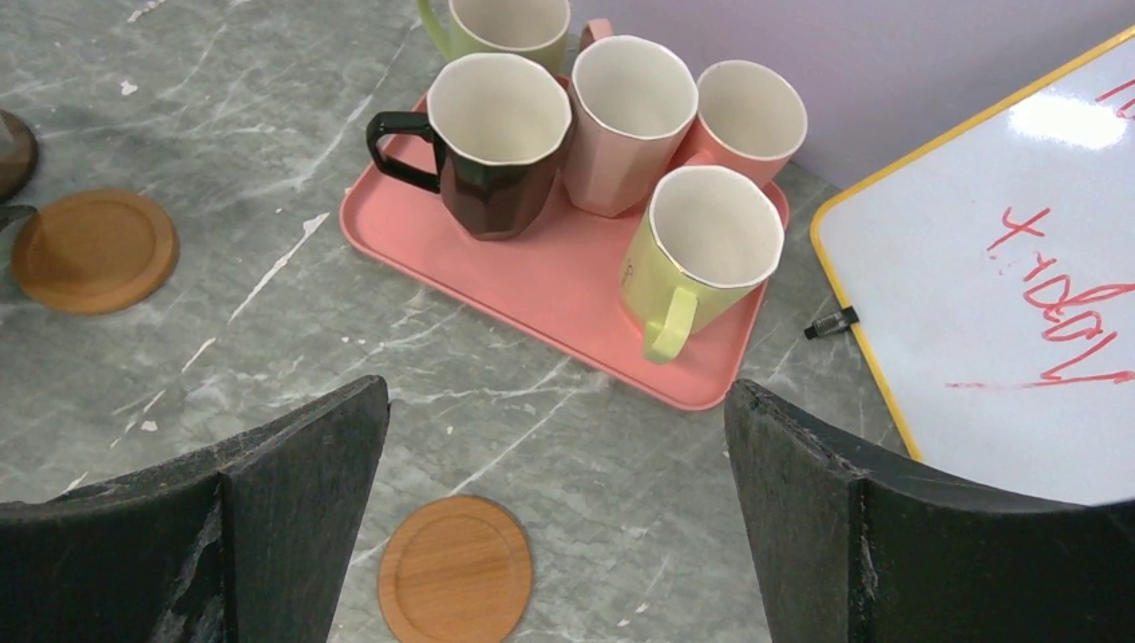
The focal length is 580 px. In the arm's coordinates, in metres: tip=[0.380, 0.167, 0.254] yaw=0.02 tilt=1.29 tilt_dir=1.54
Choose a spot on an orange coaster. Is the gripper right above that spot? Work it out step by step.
Orange coaster: pixel (455, 572)
Going straight down, the gripper lands at: (508, 500)
Error right in the picture ≈ -0.029 m
Error up in the picture ≈ -0.043 m
Picture right, in the arm's axes = (cos(yaw), sin(yaw)) = (cos(0.02), sin(0.02)) = (1.000, 0.020)
Picture up, in the arm's axes = (-sin(yaw), cos(yaw)) = (-0.020, 1.000)
Move = error right × picture right + error up × picture up = -0.029 × (1.000, 0.020) + (-0.043) × (-0.020, 1.000) = (-0.028, -0.044) m
Goal = tip + move = (0.380, 0.167) + (-0.028, -0.044) = (0.352, 0.123) m
Distance to move = √((-0.028)² + (-0.044)²) = 0.052 m
Lined up (within 0.02 m)? 0.052 ≥ 0.02, so no
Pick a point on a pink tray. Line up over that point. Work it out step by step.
Pink tray: pixel (537, 280)
Going straight down, the gripper lands at: (508, 500)
Error right in the picture ≈ 0.013 m
Error up in the picture ≈ 0.154 m
Picture right, in the arm's axes = (cos(yaw), sin(yaw)) = (cos(0.02), sin(0.02)) = (1.000, 0.020)
Picture up, in the arm's axes = (-sin(yaw), cos(yaw)) = (-0.020, 1.000)
Move = error right × picture right + error up × picture up = 0.013 × (1.000, 0.020) + 0.154 × (-0.020, 1.000) = (0.010, 0.154) m
Goal = tip + move = (0.380, 0.167) + (0.010, 0.154) = (0.390, 0.321) m
Distance to move = √(0.010² + 0.154²) = 0.154 m
Lined up before moving (within 0.02 m)? 0.154 ≥ 0.02, so no
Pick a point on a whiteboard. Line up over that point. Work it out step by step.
Whiteboard: pixel (975, 244)
Going straight down, the gripper lands at: (508, 500)
Error right in the picture ≈ 0.293 m
Error up in the picture ≈ 0.155 m
Picture right, in the arm's axes = (cos(yaw), sin(yaw)) = (cos(0.02), sin(0.02)) = (1.000, 0.020)
Picture up, in the arm's axes = (-sin(yaw), cos(yaw)) = (-0.020, 1.000)
Move = error right × picture right + error up × picture up = 0.293 × (1.000, 0.020) + 0.155 × (-0.020, 1.000) = (0.290, 0.161) m
Goal = tip + move = (0.380, 0.167) + (0.290, 0.161) = (0.670, 0.328) m
Distance to move = √(0.290² + 0.161²) = 0.332 m
Lined up before moving (within 0.02 m)? 0.332 ≥ 0.02, so no
